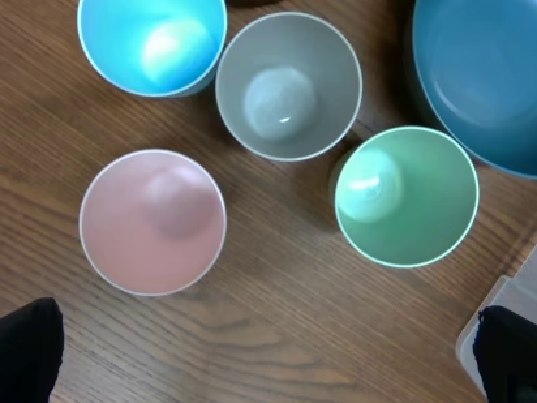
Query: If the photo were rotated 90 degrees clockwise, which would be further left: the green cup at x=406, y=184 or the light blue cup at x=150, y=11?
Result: the green cup
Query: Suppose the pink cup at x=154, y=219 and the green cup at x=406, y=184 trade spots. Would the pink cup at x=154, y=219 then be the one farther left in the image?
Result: no
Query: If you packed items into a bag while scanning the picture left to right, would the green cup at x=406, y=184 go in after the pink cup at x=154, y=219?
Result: yes
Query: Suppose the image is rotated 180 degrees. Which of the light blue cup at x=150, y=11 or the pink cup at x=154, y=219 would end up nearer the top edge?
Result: the pink cup
